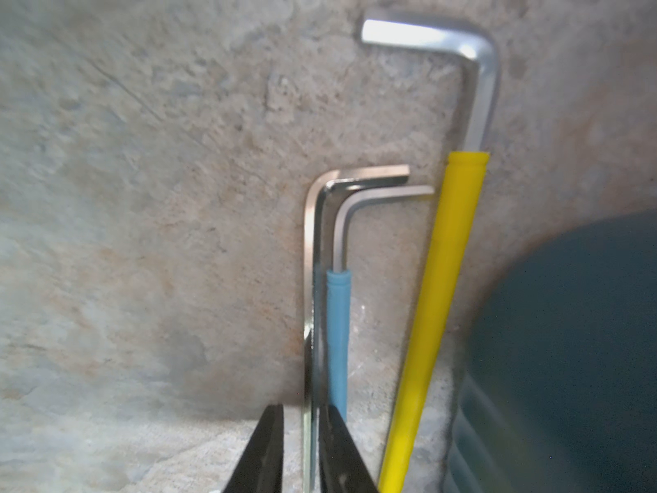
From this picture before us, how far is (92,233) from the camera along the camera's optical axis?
65mm

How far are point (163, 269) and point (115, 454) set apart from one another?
6.9 centimetres

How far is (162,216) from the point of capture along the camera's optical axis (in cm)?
6.7

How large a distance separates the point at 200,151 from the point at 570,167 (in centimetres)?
10.3

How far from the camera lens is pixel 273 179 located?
0.229 ft

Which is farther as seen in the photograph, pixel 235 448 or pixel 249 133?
pixel 235 448

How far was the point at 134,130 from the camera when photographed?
0.060 m

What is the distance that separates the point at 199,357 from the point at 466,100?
100 millimetres

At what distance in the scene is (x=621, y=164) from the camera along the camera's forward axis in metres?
0.090

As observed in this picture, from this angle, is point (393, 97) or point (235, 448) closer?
point (393, 97)

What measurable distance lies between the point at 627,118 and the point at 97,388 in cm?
17.2

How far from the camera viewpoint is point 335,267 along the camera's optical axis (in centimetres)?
8.0

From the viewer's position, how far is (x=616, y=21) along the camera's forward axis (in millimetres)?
75

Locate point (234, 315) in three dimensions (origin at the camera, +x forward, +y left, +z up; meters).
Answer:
(0.080, 0.028, -0.019)

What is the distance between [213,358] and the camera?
83 mm

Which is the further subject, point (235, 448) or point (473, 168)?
point (235, 448)

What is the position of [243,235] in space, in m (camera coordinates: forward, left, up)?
(0.073, 0.023, 0.003)

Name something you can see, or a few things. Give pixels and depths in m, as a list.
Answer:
- bare hex key [308, 298]: 0.082 m
- blue-sleeved hex key [337, 332]: 0.085 m
- yellow-sleeved hex key [439, 298]: 0.084 m
